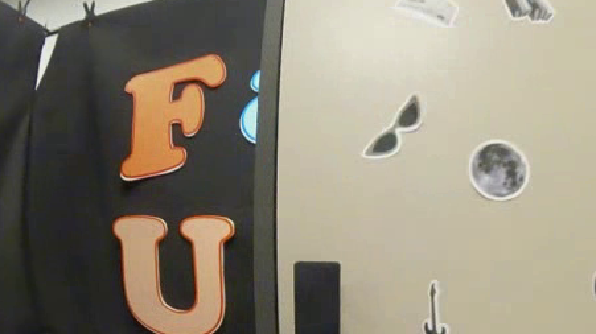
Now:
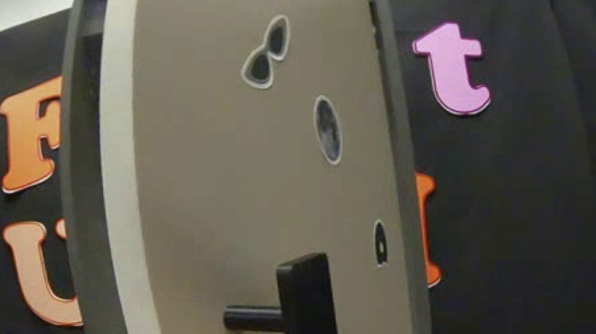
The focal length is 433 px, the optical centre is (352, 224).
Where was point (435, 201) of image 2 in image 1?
out of view
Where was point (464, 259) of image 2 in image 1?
out of view
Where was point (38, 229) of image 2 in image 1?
[158, 225]
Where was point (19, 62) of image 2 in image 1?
[150, 40]
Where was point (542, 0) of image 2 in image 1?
out of view
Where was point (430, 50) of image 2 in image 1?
out of view
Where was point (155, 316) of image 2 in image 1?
moved
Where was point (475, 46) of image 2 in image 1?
out of view
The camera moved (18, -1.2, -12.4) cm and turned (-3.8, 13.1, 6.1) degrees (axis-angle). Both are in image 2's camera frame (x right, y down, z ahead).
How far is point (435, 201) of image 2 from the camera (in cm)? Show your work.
Match in image 1: out of view, so can't triangulate
Depth ≈ 103.0 cm
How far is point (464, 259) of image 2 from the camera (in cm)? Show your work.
Match in image 1: out of view, so can't triangulate
Depth ≈ 103.5 cm
